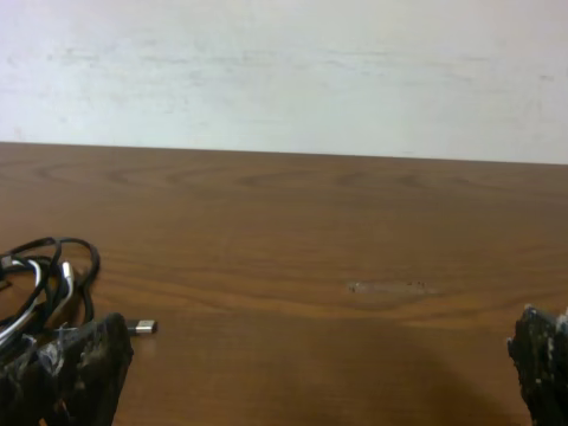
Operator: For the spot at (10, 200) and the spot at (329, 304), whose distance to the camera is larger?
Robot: the spot at (10, 200)
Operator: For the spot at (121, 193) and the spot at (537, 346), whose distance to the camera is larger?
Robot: the spot at (121, 193)
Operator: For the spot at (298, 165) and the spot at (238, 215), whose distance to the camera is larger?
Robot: the spot at (298, 165)
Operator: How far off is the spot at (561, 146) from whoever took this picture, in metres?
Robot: approximately 0.543 m
